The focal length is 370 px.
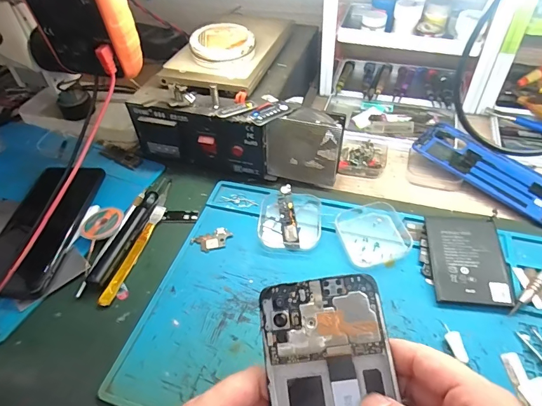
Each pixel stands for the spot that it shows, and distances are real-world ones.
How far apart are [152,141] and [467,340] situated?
0.373 metres

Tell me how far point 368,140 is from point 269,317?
1.015 ft

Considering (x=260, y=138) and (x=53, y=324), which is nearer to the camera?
(x=53, y=324)

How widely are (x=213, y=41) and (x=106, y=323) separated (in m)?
0.313

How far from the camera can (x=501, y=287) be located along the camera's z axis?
0.319 metres

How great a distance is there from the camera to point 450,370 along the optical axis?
19.3 centimetres

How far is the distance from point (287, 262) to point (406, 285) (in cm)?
11.2

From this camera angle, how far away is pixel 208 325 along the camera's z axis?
317mm

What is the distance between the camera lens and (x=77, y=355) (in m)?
0.309

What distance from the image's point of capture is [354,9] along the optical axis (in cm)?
54.7

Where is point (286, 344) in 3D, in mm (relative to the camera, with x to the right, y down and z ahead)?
(9, 85, 222)

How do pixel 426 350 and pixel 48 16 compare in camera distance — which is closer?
pixel 426 350

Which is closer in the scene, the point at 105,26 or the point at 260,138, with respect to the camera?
the point at 105,26

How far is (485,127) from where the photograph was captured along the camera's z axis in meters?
0.493

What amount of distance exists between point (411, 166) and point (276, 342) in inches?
11.93

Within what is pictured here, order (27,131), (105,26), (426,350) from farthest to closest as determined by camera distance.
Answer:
1. (27,131)
2. (105,26)
3. (426,350)

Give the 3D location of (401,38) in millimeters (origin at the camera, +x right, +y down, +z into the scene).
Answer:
(172, -217, 487)

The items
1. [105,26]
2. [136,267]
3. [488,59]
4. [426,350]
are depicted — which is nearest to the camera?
[426,350]

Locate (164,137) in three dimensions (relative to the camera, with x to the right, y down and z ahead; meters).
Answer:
(-0.122, -0.075, 0.424)

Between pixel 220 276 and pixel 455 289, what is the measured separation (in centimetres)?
21.0

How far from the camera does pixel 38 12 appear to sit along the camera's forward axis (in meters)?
0.320

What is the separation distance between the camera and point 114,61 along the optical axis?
330 mm

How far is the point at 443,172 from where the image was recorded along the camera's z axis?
1.407ft
